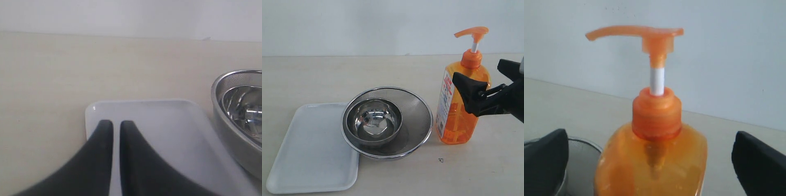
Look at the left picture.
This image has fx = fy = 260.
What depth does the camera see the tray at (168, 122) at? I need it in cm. around 42.0 cm
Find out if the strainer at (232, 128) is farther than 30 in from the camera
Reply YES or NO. NO
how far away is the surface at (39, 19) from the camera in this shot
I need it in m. around 0.636 m
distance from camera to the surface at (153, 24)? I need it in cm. around 68.6 cm
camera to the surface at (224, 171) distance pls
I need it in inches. around 13.8 in
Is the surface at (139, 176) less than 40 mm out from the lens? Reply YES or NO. NO
